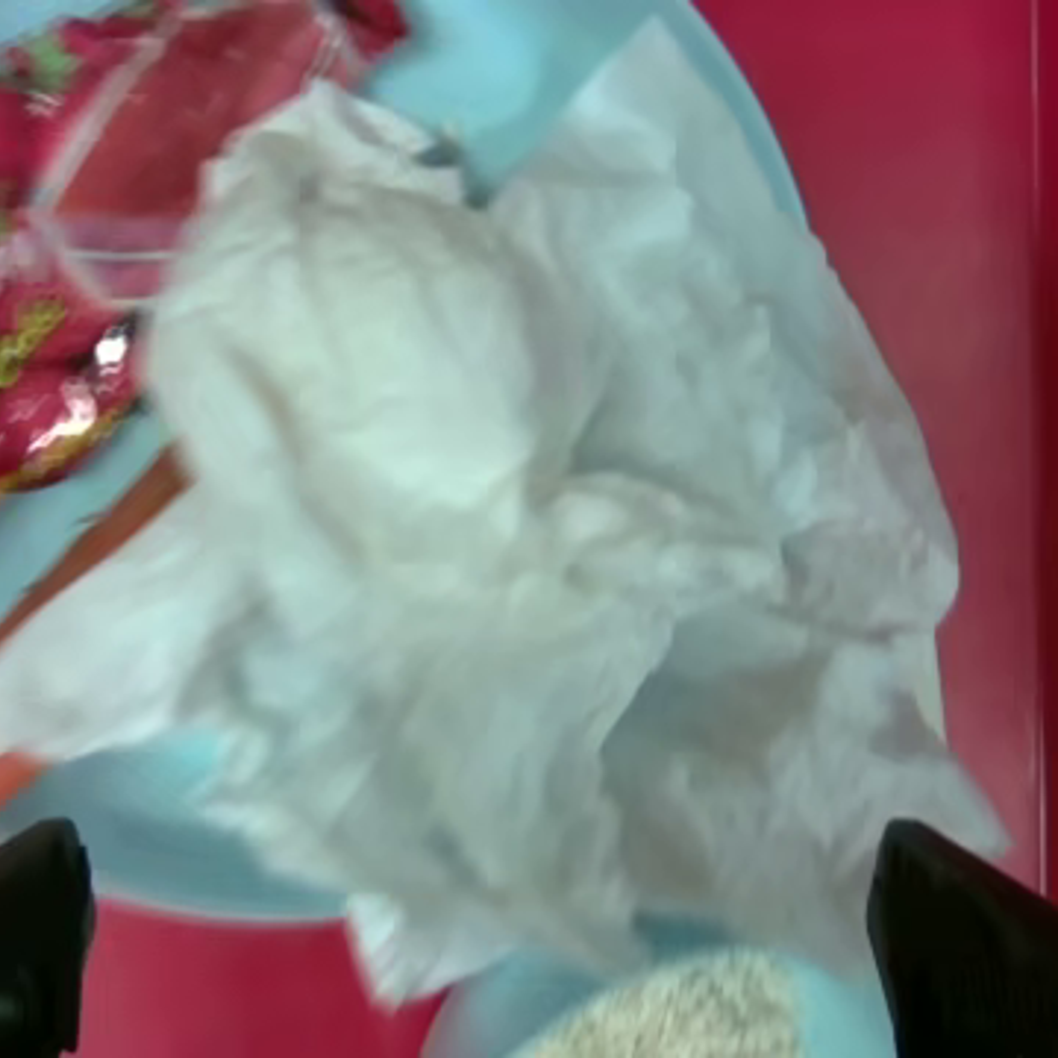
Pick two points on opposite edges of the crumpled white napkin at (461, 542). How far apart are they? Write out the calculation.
True size ≈ 14.8 cm
Endpoints: (43, 608), (928, 470)
Size in the image = √((928 − 43)² + (608 − 470)²) = 896 px
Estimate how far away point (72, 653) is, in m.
0.13
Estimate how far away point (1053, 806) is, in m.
0.24
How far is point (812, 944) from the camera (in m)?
0.17
